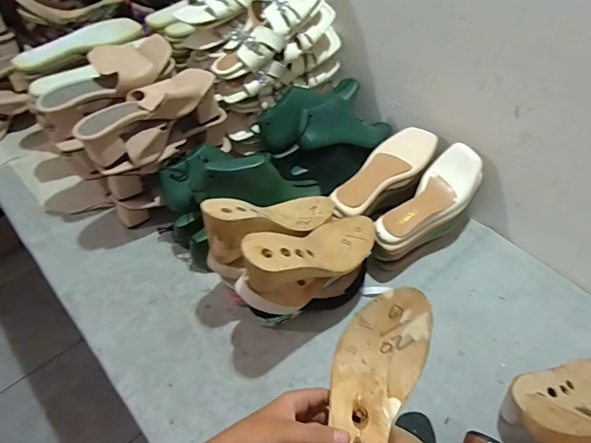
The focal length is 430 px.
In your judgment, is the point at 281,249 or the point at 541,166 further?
the point at 541,166

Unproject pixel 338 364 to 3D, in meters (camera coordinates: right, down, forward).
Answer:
(0.042, 0.142, 0.420)

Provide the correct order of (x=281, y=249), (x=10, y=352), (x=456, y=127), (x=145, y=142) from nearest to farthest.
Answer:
(x=281, y=249) → (x=145, y=142) → (x=456, y=127) → (x=10, y=352)

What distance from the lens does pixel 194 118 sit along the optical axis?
75.6cm

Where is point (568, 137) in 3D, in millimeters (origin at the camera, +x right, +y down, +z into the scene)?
(399, -121, 648)

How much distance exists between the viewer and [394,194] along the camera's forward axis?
2.634ft

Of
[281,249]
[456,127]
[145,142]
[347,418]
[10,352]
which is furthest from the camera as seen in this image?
[10,352]

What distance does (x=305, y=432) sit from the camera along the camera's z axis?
36.2 centimetres

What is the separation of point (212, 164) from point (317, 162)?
0.721 feet

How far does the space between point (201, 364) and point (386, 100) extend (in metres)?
0.61

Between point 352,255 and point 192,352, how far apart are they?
0.29 meters

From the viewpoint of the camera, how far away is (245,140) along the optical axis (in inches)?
33.90

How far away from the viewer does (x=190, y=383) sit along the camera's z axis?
62.8cm

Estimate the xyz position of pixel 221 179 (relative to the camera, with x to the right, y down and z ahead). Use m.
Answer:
(-0.122, -0.069, 0.706)

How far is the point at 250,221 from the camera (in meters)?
0.58

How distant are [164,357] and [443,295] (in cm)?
47.1

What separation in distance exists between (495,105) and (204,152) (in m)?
0.48

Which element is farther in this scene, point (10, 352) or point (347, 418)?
point (10, 352)

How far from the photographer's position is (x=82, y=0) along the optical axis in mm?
967

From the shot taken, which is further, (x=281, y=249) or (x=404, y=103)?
(x=404, y=103)

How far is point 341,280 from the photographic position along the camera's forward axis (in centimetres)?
72.0

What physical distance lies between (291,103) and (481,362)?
0.55 m

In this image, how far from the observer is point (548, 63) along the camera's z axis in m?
0.63
